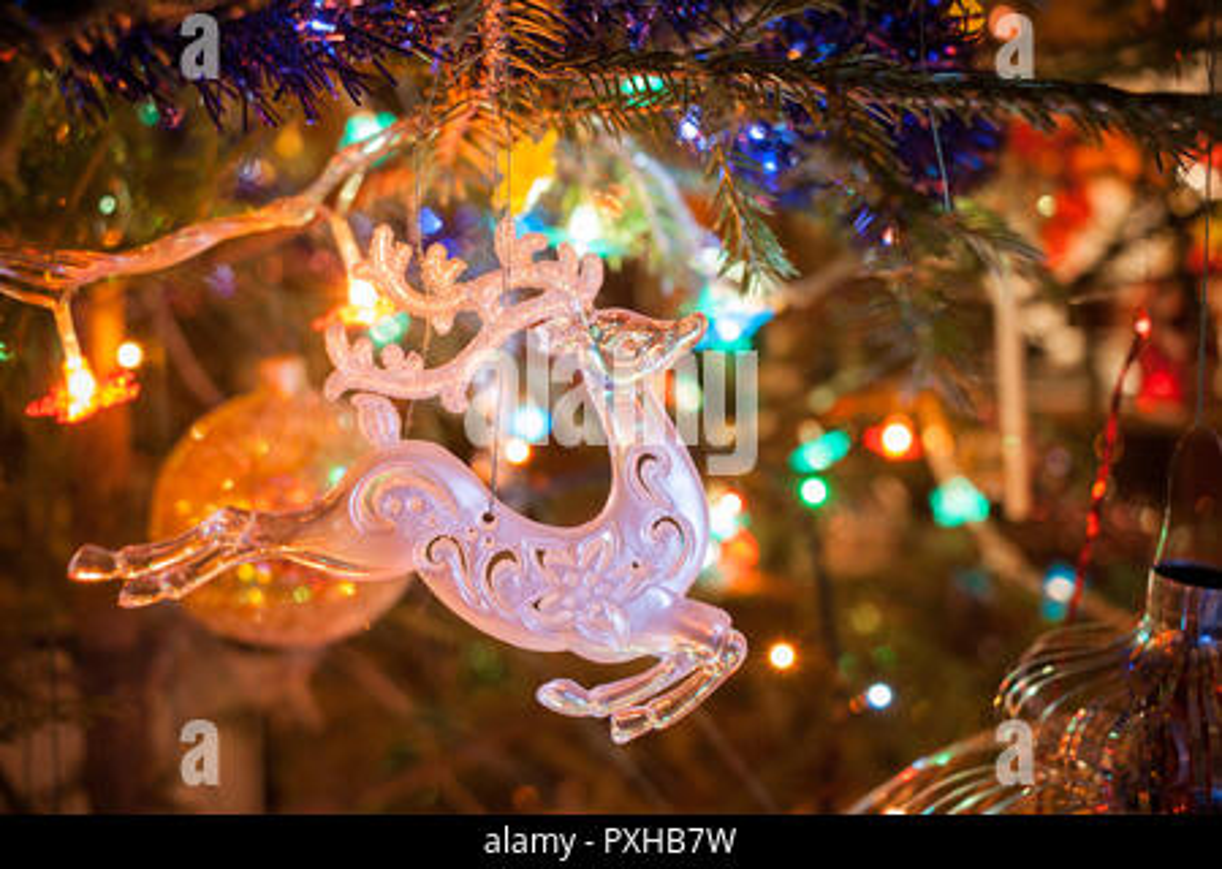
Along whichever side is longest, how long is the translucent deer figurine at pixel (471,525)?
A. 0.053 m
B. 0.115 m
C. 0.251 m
B
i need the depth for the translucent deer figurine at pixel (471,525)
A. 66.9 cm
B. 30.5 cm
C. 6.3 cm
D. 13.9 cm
B
